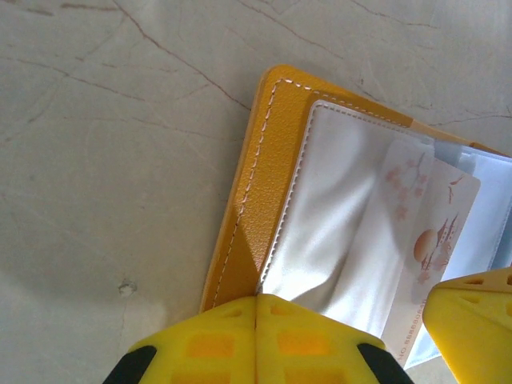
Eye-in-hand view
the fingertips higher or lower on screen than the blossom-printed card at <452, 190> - lower
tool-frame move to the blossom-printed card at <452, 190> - 7.3 cm right, 2.3 cm up and 3.5 cm forward
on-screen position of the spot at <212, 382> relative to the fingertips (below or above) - below
